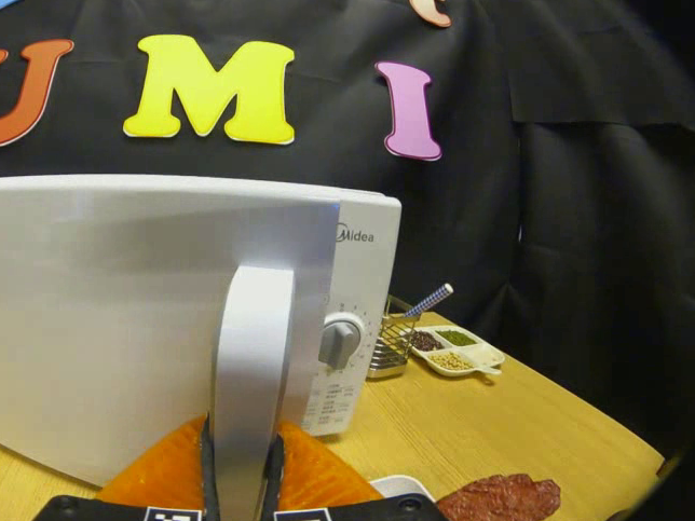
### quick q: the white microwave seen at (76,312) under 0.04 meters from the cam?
no

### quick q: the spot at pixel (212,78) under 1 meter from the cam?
yes

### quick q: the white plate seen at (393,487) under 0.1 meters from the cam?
no

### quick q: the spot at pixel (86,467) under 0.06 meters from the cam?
no

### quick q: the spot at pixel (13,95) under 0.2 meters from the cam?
no

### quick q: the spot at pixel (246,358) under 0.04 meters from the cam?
no

